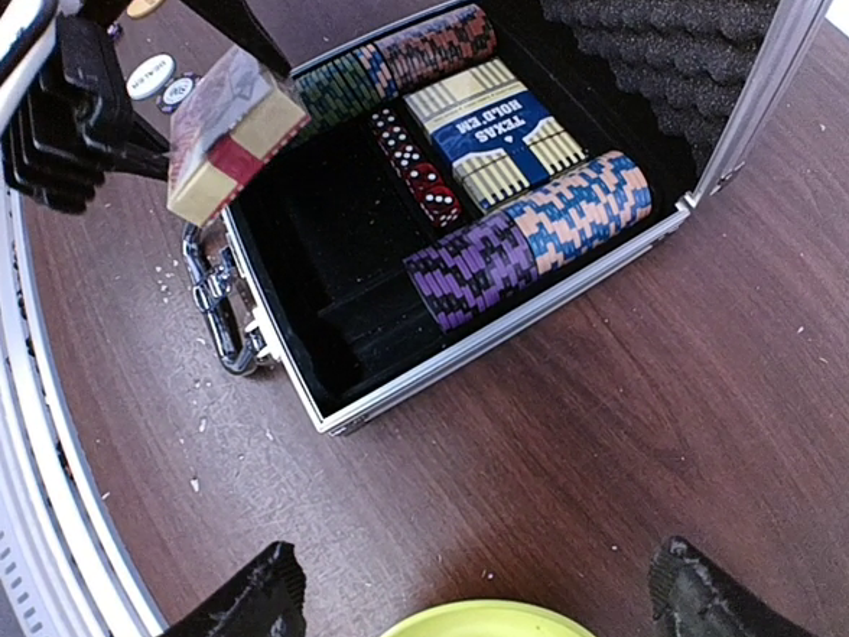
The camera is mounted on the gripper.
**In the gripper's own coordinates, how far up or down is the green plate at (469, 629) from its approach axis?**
4.9 inches down

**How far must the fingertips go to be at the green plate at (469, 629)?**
5.3 inches

